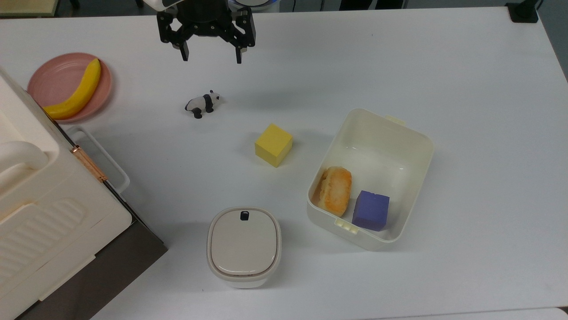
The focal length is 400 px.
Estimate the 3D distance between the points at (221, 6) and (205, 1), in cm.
3.1
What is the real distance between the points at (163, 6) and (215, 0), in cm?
7.9
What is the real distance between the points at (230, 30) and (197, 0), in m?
0.10
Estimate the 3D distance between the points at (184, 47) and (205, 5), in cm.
13.6
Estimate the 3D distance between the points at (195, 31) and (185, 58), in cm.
8.0
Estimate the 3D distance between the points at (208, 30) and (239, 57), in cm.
7.3
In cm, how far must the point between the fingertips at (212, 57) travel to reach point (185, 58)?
4.7
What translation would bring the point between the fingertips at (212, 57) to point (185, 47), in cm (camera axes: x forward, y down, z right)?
-2.2, -1.1, -4.2
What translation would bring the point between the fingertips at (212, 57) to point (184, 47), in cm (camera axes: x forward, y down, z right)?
-2.6, -1.0, -4.3
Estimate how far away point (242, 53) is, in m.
0.66
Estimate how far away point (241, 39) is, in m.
0.64
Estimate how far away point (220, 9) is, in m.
0.56
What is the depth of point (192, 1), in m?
0.53
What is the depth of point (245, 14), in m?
0.59
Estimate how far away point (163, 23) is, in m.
0.60
